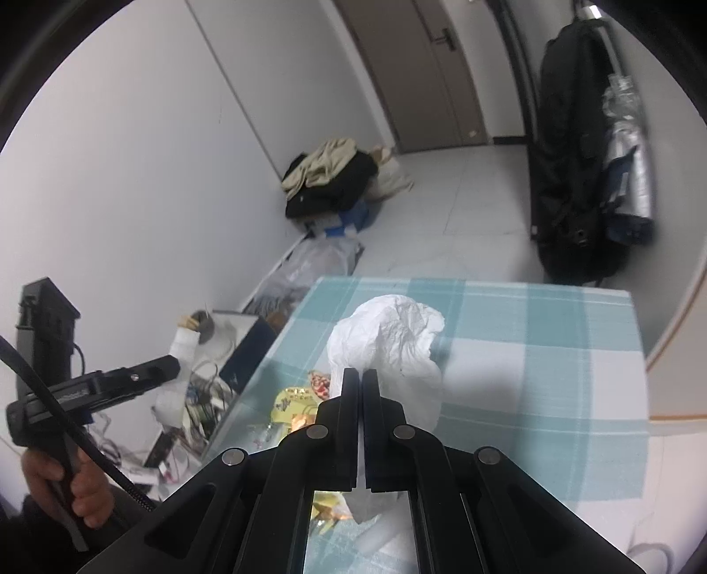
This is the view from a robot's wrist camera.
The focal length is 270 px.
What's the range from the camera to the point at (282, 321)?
1007 millimeters
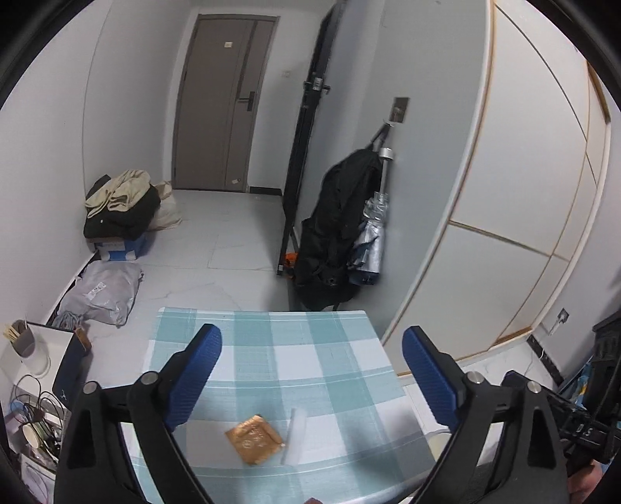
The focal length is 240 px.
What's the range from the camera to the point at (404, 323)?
545 millimeters
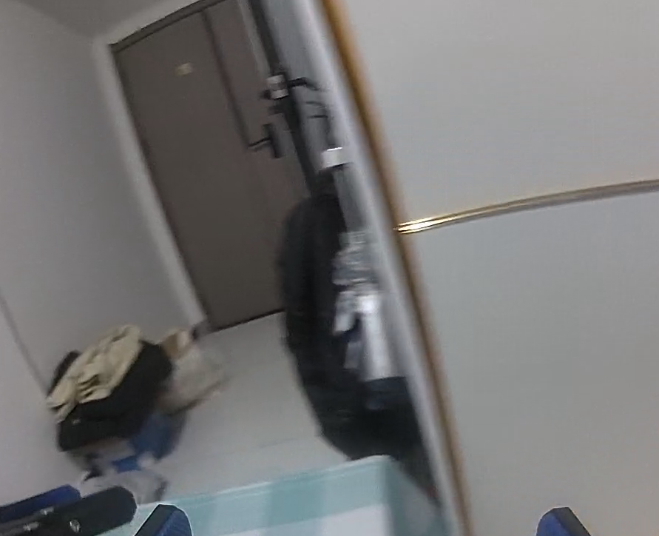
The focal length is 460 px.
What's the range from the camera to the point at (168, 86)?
2482 millimeters
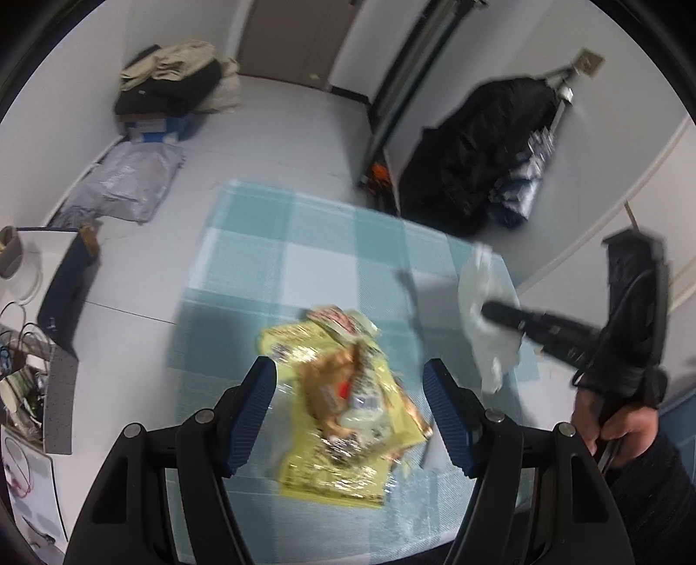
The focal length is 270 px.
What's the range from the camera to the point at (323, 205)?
306 millimeters
